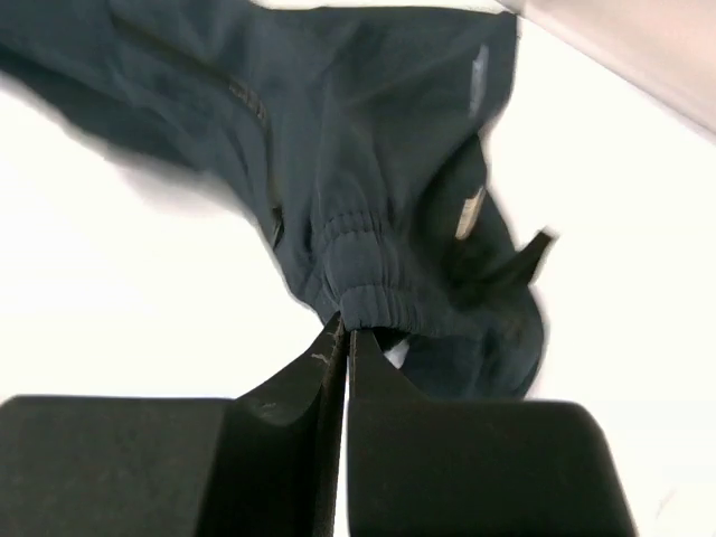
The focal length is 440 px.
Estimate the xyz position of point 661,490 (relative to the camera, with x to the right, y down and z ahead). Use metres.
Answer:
(0.235, 0.180, 0.347)

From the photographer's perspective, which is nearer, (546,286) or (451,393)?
(451,393)

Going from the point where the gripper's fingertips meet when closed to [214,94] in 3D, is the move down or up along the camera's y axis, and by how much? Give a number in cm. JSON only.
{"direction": "up", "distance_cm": 16.6}

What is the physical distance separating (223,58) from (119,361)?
0.311 m

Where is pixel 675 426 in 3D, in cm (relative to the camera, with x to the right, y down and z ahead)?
(25.0, 13.1, 35.3)

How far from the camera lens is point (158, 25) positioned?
38.2cm

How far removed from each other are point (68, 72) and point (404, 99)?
29.3cm

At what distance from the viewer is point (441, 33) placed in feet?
1.372

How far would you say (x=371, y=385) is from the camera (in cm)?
8.7

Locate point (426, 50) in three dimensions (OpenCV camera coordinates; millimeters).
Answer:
(55, -202, 411)

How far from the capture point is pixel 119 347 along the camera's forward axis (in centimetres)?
44.2

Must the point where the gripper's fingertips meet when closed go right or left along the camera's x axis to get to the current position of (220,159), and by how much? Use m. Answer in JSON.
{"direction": "left", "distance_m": 0.121}

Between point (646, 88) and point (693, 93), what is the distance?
0.037 metres

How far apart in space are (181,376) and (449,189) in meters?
0.311

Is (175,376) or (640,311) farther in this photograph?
(175,376)

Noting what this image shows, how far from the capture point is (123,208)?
0.466 m

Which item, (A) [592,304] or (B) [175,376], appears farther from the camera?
(B) [175,376]

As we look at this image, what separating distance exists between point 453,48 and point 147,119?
0.287 m

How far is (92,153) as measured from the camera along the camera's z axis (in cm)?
48.3

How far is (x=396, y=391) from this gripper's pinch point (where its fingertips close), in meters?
0.066

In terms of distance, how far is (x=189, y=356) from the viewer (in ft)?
1.405

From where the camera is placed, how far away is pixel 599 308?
377 mm

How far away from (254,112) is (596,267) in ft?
1.071

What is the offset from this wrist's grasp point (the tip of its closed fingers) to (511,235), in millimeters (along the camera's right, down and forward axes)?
(135, -46, 244)

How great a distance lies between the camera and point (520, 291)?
1.215 feet
